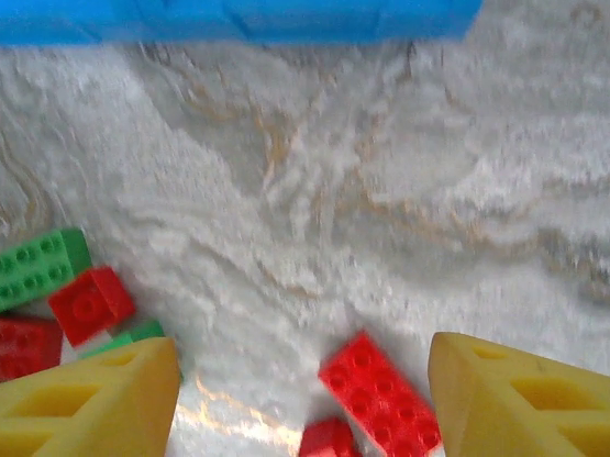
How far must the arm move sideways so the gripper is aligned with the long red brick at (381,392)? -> Right by 3.9 cm.
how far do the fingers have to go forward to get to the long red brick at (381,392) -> Roughly 7.7 cm.
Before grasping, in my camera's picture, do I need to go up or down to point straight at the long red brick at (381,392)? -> Down.
